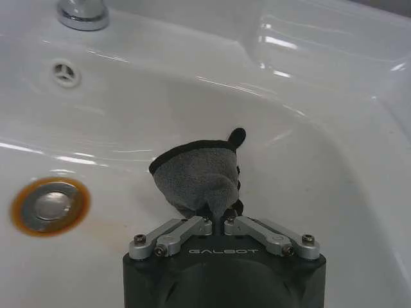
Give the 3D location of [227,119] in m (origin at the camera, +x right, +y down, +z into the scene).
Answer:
(0.025, -0.037, 0.255)

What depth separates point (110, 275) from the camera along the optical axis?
22.6cm

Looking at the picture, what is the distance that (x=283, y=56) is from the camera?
0.28 m

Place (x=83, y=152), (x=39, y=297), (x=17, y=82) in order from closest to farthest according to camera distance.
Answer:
(x=39, y=297) → (x=17, y=82) → (x=83, y=152)

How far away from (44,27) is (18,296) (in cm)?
23.5

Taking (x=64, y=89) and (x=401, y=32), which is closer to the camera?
(x=64, y=89)

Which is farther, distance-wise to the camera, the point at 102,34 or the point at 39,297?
the point at 102,34

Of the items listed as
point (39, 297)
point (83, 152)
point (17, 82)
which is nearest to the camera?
point (39, 297)

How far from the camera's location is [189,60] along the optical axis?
0.846 ft

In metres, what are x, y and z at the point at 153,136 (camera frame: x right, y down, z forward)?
(-0.052, -0.020, 0.264)

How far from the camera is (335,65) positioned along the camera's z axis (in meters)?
0.29

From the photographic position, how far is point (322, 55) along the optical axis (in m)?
0.29

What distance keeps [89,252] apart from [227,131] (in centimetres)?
17.7

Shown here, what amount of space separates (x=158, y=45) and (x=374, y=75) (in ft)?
0.84

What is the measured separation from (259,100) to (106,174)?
0.18m

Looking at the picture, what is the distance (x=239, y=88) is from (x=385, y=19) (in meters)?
0.20

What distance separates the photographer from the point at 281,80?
27.3 centimetres

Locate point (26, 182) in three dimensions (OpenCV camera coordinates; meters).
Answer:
(-0.179, 0.028, 0.253)

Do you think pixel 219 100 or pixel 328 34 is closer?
pixel 219 100

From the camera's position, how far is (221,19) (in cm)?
28.1

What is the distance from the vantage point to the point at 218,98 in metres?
0.25

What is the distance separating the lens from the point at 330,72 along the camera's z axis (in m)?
0.29
